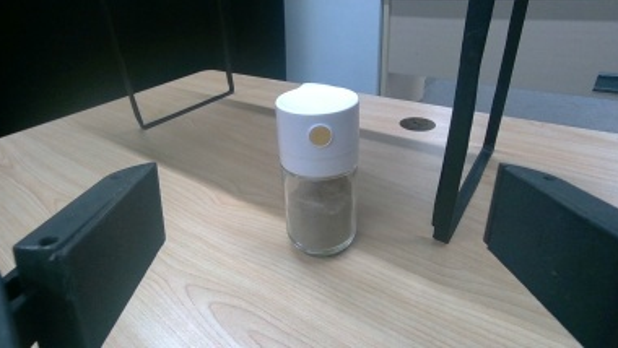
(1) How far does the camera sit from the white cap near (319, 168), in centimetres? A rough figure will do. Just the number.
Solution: 29
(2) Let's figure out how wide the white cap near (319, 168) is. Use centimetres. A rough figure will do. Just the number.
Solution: 6
